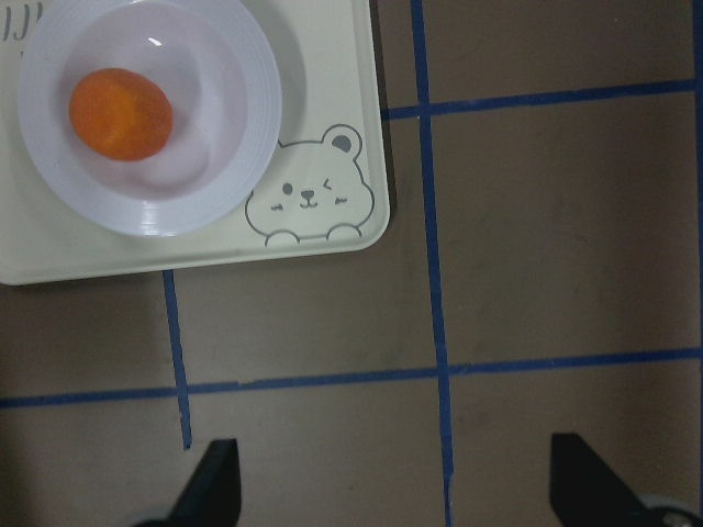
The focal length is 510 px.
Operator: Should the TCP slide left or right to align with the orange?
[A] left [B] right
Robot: A
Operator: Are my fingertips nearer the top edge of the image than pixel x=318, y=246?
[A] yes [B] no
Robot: B
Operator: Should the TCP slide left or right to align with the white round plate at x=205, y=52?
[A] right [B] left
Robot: B
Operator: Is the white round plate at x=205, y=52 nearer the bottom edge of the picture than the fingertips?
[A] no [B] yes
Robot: A
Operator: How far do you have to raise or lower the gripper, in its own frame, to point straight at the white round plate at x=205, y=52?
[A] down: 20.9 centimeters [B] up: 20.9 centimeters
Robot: B
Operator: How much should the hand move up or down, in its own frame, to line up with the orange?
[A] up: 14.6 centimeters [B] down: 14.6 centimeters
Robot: A
